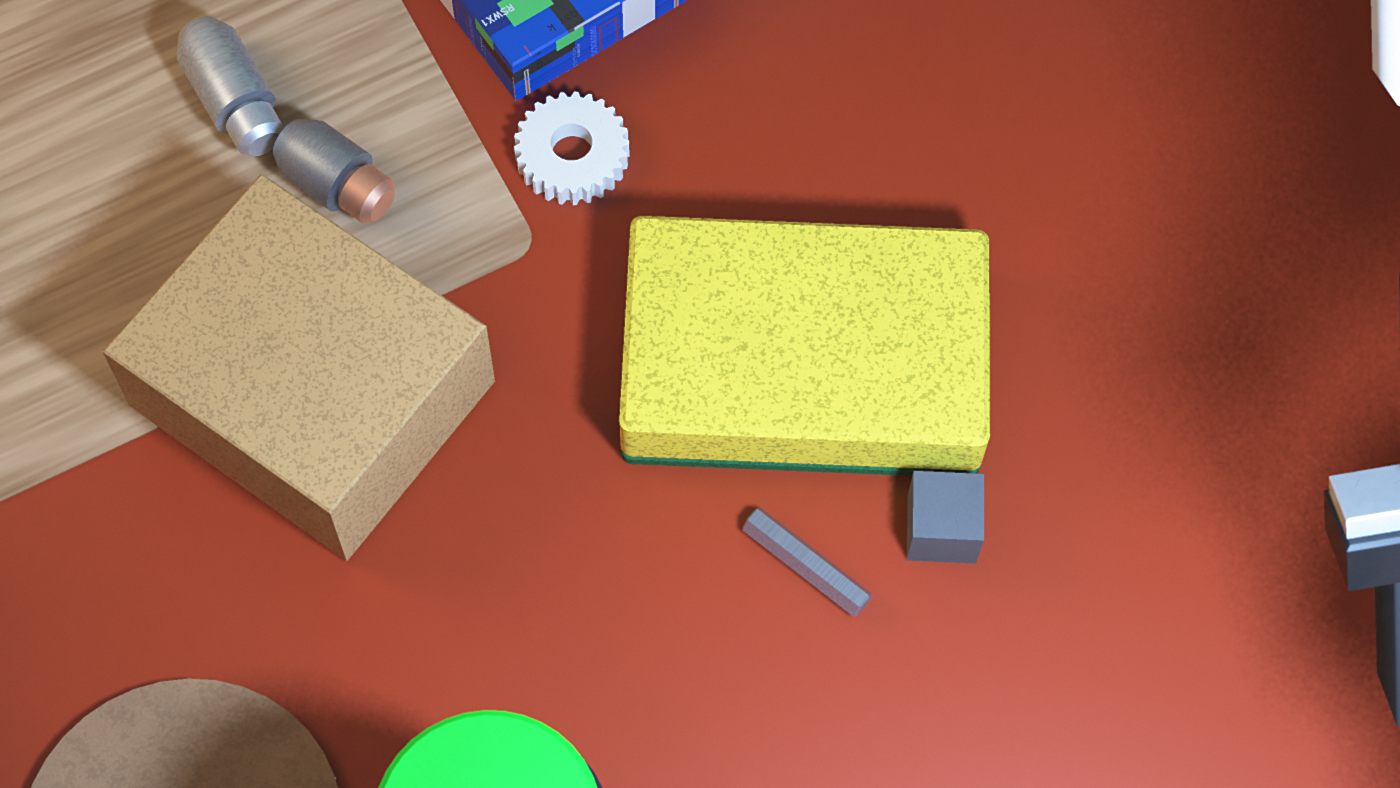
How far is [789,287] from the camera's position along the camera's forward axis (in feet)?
2.668

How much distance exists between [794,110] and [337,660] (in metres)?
0.241

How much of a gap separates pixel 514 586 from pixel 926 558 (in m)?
0.129

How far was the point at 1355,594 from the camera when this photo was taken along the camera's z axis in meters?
0.809

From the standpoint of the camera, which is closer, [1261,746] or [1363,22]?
[1261,746]

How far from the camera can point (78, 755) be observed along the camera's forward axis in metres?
0.780

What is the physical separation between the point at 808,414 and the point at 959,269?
7.0cm

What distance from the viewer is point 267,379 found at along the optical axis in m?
0.783

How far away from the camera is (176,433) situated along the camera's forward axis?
815mm

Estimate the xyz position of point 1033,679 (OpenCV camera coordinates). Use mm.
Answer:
(103, 88, 797)

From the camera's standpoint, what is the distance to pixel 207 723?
78.4 centimetres

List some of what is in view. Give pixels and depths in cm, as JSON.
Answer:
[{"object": "sponge", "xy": [805, 347], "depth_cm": 80.5}]

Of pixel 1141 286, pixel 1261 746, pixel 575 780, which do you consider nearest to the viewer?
pixel 575 780

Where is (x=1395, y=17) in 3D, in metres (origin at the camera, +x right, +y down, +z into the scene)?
(0.137, -0.074, 0.508)

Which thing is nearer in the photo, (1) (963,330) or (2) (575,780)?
(2) (575,780)

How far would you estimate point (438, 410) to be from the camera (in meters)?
0.799

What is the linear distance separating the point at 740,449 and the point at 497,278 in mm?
105

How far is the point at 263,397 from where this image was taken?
781 mm
